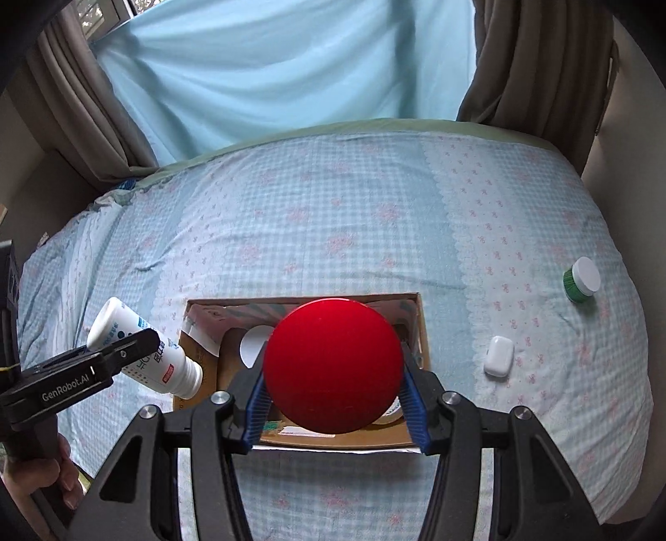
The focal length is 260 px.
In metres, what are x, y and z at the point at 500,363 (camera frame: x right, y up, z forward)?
(0.216, -0.104, 0.270)

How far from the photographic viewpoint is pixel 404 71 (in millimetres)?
556

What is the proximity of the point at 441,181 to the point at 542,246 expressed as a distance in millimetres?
224

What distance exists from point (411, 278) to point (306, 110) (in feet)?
2.245

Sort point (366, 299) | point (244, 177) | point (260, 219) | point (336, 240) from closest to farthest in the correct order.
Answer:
point (366, 299)
point (336, 240)
point (260, 219)
point (244, 177)

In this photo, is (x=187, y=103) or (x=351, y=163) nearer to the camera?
(x=351, y=163)

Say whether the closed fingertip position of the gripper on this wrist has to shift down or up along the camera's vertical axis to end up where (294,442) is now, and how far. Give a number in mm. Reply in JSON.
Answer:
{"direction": "down", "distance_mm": 117}

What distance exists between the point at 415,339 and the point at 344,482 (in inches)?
8.11

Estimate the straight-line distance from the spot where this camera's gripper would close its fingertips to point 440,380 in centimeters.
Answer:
23.1

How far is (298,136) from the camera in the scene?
55.3 centimetres

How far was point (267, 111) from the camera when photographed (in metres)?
0.693

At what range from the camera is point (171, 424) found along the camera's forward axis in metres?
0.062

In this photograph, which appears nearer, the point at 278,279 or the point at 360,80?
the point at 278,279

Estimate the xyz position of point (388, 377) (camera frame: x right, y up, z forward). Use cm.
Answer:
(1.9, -3.2, 8.2)

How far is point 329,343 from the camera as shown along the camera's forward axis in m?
0.084

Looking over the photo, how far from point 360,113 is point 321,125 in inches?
9.60

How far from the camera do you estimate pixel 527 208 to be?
1.209 feet

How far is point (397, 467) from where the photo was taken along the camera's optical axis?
0.252 meters

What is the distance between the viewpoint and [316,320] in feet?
0.284

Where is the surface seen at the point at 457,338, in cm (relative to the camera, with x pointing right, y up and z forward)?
(16.6, -7.4, 31.1)

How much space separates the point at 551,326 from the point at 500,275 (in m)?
0.120

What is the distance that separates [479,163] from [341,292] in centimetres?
40.1

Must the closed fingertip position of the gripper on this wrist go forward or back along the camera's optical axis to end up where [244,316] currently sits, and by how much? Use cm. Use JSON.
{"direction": "forward", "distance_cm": 19.0}

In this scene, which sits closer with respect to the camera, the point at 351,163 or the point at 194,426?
the point at 194,426

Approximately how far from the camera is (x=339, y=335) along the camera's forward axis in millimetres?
85

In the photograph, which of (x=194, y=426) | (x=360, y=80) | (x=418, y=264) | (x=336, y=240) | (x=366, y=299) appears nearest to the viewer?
(x=194, y=426)

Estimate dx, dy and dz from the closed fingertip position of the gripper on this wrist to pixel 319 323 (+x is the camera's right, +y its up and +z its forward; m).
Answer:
(-0.006, 0.023, -0.043)
